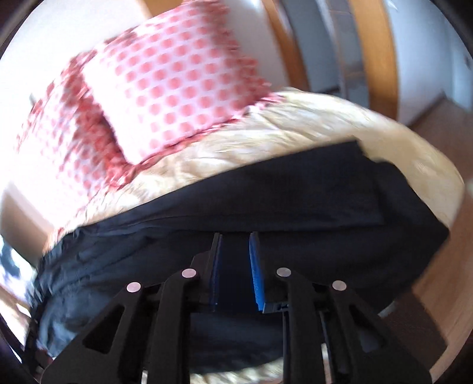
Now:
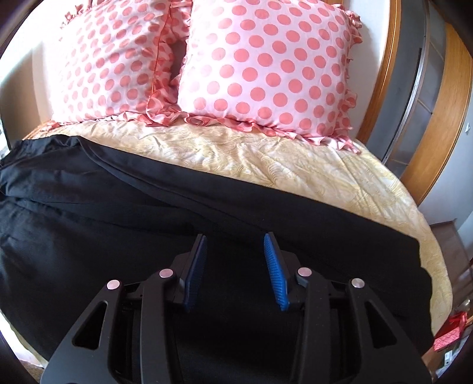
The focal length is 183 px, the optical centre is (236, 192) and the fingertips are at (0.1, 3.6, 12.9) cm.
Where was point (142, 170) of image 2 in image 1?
[121, 221]
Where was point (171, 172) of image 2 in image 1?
[136, 212]
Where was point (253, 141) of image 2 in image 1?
[186, 154]
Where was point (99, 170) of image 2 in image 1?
[99, 238]
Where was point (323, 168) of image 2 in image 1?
[243, 137]
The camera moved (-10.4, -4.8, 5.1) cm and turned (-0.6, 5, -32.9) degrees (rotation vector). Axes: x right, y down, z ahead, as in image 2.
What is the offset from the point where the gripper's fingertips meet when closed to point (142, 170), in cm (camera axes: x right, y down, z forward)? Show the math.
In image 1: (121, 221)
Lens distortion: too large to triangulate
Depth by eye ≈ 20.4 cm
Right of the camera ≈ -11.5 cm
Down from the camera ≈ -2.7 cm
Offset = (right, down, depth) − fingertips = (-11.5, -2.7, 20.4) − (0.1, 3.6, 12.9) = (-11.6, -6.3, 7.5) cm
Is that point where the fingertips would close? no
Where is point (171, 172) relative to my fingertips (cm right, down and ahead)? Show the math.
In image 1: (136, 212)
Lens distortion: too large to triangulate
Depth by eye ≈ 20.2 cm
Right of the camera ≈ -7.6 cm
Down from the camera ≈ -2.3 cm
Offset = (right, down, depth) − fingertips = (-7.6, -2.3, 20.2) − (0.1, 3.6, 12.9) = (-7.7, -5.9, 7.3) cm
Is that point where the fingertips would close? no
